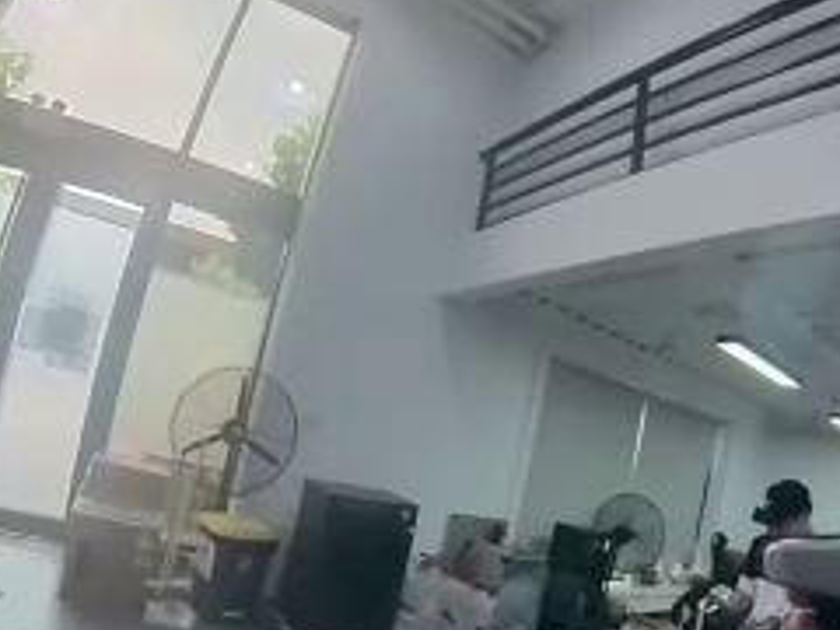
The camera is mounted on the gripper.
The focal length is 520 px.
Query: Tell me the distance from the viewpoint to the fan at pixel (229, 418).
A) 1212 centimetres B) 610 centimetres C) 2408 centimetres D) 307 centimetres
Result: D
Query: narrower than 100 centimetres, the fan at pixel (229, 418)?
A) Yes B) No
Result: A
